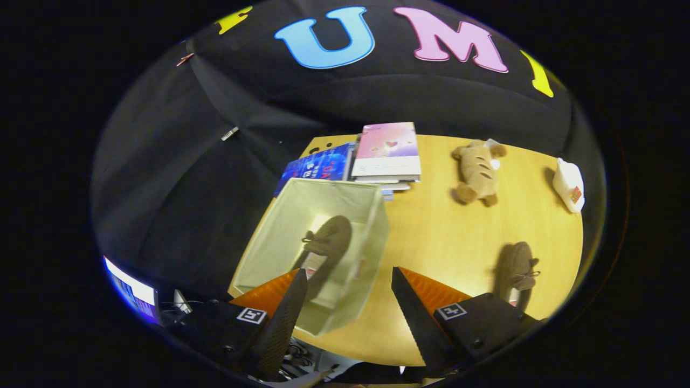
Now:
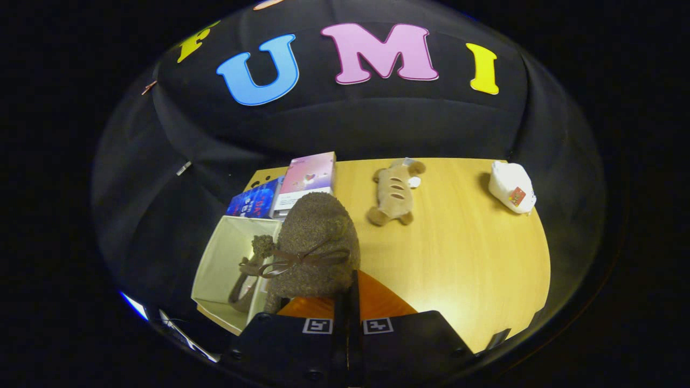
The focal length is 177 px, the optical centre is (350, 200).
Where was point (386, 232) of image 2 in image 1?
[470, 212]
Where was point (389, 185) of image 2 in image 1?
[476, 163]
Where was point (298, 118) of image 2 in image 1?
[372, 85]
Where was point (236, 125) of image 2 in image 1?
[296, 89]
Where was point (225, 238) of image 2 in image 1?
[290, 205]
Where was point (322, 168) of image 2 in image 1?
[405, 137]
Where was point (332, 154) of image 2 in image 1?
[411, 124]
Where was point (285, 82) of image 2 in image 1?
[360, 48]
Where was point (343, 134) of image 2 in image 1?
[417, 108]
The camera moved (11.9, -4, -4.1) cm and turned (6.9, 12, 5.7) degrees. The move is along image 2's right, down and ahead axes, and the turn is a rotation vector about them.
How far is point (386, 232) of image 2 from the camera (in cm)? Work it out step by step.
Same point in image 1: (470, 212)
Lens distortion: too large to triangulate
Depth by eye ~ 44.3 cm
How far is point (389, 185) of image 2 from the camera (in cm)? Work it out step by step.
Same point in image 1: (476, 163)
Lens distortion: too large to triangulate
Depth by eye ~ 46.3 cm
